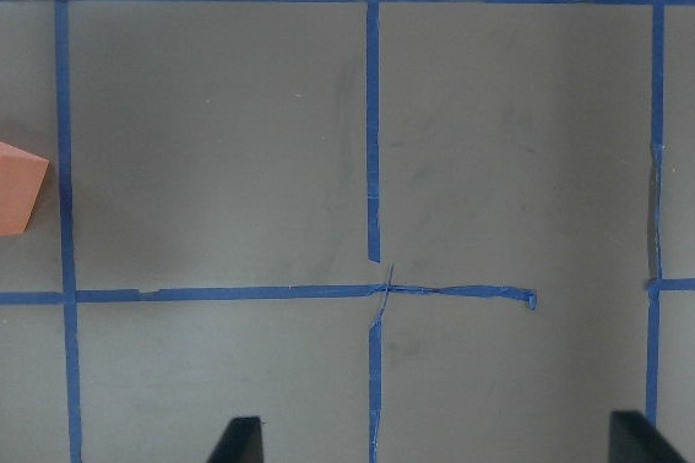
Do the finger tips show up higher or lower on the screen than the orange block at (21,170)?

Lower.

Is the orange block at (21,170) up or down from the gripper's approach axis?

Up.

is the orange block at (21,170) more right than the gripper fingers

No.

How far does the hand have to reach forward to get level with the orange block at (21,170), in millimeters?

Approximately 256mm.

